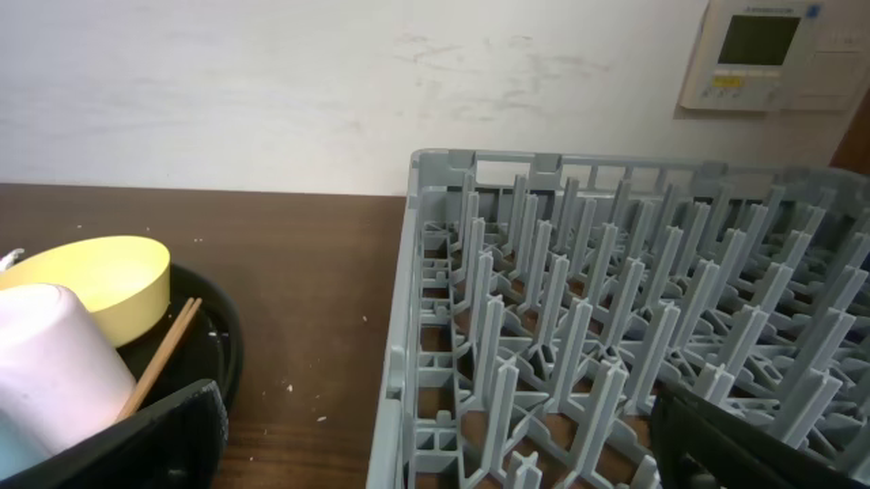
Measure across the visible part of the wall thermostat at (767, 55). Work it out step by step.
Real size ≈ 13.6 cm
Edge pixels: (695, 52), (811, 57)
Size in pixels = √((811 − 695)² + (57 − 52)²) = 116 px
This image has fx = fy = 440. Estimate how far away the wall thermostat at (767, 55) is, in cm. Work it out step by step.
Depth = focal length × real size / size in pixels = 440 × 13.6 / 116 = 51.6 cm
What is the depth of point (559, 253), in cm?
48.4
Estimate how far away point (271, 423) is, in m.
0.289
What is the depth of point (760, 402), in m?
0.299
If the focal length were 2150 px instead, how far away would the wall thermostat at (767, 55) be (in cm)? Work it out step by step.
Depth = focal length × real size / size in pixels = 2150 × 13.6 / 116 = 252.1 cm
